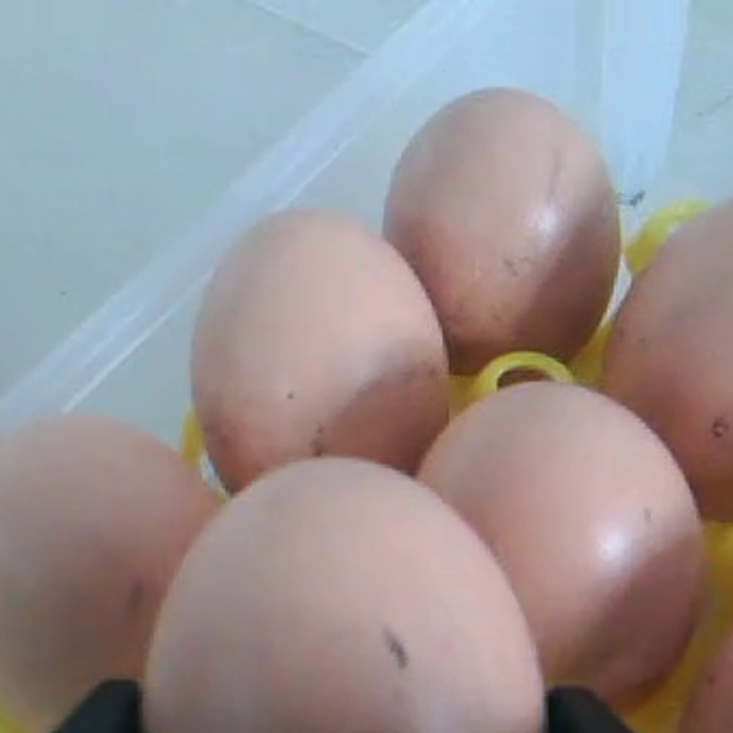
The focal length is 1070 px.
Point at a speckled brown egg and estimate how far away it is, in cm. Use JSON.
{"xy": [502, 215], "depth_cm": 17.5}
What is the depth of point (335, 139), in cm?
20.5
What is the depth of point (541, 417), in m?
0.138
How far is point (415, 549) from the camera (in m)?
0.103
